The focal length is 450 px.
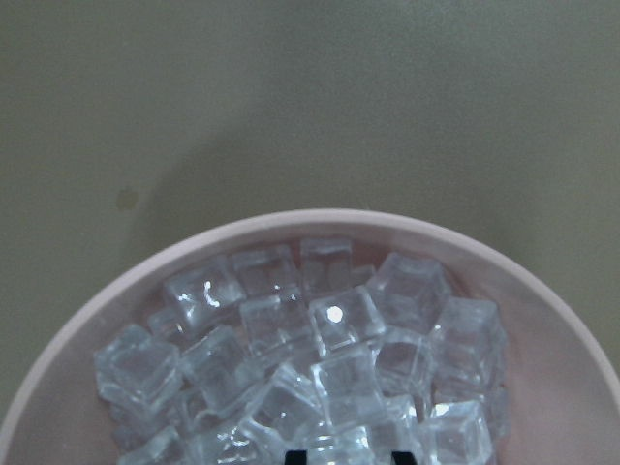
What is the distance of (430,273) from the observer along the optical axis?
0.547ft

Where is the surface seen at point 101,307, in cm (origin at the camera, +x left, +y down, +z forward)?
(6.4, 2.3, 13.6)

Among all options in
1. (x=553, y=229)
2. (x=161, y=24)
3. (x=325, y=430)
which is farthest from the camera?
(x=553, y=229)

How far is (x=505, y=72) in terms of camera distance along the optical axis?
22.2 cm

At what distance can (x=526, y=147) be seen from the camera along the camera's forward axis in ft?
0.745

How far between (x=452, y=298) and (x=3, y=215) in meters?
0.209

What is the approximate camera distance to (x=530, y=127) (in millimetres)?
226

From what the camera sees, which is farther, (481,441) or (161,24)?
(161,24)

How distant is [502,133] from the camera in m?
0.225

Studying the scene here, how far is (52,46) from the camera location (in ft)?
0.684

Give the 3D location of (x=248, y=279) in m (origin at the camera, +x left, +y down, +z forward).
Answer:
(0.023, 0.018, 0.168)

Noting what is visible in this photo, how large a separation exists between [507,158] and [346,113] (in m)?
0.085

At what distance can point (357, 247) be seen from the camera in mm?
168

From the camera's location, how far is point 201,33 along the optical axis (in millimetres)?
212

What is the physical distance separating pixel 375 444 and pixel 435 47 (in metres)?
0.181

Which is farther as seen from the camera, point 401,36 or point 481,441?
point 401,36

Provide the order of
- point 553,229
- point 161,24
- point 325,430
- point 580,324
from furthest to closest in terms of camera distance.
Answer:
point 553,229 → point 161,24 → point 325,430 → point 580,324

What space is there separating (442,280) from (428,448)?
0.068m

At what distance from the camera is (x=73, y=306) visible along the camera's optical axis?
0.726ft

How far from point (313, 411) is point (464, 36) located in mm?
186

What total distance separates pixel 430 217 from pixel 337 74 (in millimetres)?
85

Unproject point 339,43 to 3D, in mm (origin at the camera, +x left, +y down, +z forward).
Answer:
(-14, -91, 216)

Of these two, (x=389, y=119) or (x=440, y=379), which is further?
(x=389, y=119)
